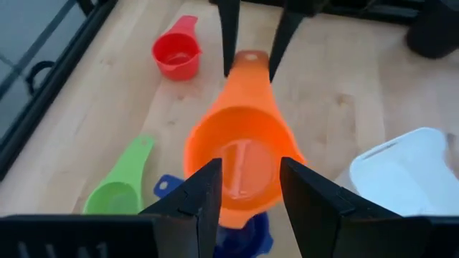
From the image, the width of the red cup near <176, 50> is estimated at 0.076 metres.
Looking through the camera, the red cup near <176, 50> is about 0.398 metres away.
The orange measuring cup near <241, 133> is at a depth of 0.195 metres.
